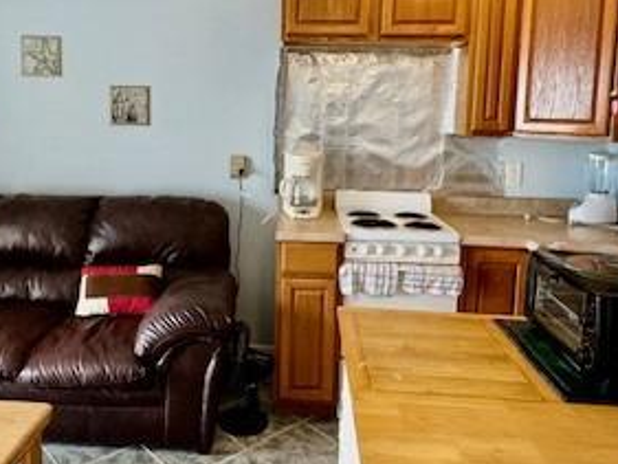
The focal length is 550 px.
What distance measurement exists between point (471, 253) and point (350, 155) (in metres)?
0.88

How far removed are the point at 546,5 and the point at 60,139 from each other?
2684mm

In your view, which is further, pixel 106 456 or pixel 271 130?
pixel 271 130

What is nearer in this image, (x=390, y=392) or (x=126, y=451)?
(x=390, y=392)

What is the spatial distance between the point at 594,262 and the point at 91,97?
106 inches

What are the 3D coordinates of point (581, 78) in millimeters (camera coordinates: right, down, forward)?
(1189, -702, 2502)

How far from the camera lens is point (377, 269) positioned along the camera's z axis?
255cm

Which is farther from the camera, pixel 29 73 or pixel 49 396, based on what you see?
pixel 29 73

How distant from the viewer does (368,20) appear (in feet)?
8.82

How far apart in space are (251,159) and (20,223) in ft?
4.34

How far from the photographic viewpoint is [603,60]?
2.43 m

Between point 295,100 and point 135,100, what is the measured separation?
0.94 meters

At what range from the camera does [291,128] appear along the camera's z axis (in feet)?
10.1

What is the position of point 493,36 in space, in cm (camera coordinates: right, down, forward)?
(88, -97, 269)

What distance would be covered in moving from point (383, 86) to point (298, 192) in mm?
776

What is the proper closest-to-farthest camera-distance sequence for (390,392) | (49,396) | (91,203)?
(390,392), (49,396), (91,203)

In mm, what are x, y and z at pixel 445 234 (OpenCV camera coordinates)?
(607, -12, 2621)

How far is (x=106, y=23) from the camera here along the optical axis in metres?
2.97

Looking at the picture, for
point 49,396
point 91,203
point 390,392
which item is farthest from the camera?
point 91,203

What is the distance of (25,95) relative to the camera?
3049mm

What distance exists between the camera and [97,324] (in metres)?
2.55

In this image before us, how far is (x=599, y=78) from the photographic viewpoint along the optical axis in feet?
8.07

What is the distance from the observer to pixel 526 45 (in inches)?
104
